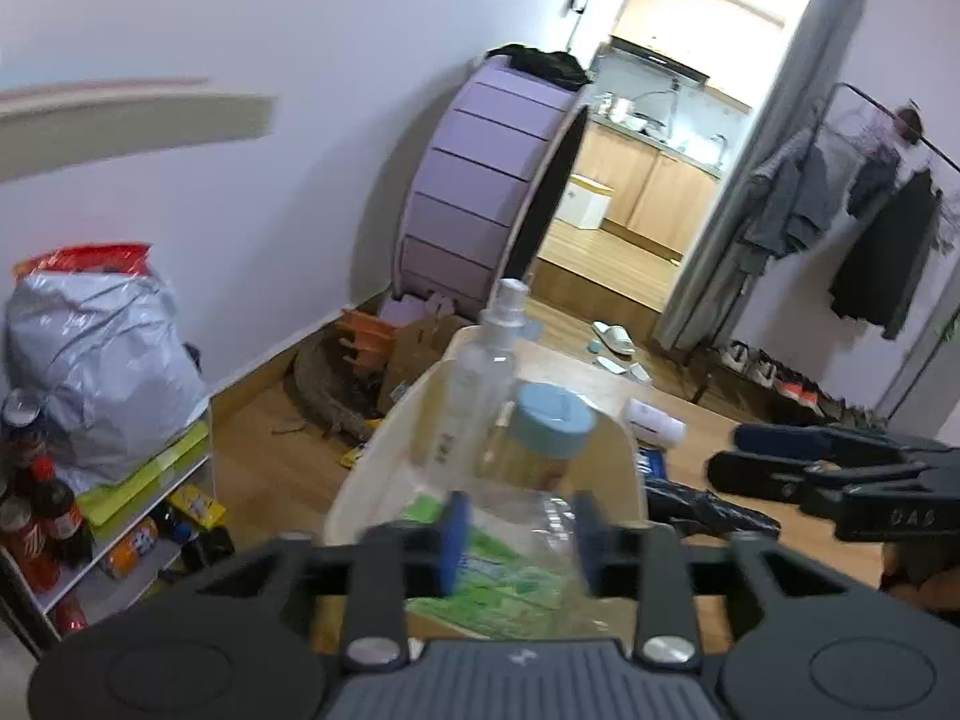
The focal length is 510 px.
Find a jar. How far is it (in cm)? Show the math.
Pixel: (552, 422)
Opposite edges: (508, 426), (579, 451)
Size in pixels = √((579 - 508)² + (451 - 426)²) = 75 px
Physical size ≈ 4.3 cm
Distance from the camera = focal length · physical size / size in pixels = 510 · 4.3 / 75 = 29.2 cm
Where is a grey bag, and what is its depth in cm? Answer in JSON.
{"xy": [93, 341], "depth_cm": 40.7}
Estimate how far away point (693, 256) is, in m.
2.049
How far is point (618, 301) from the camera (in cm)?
224.1
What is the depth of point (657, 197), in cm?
337.8
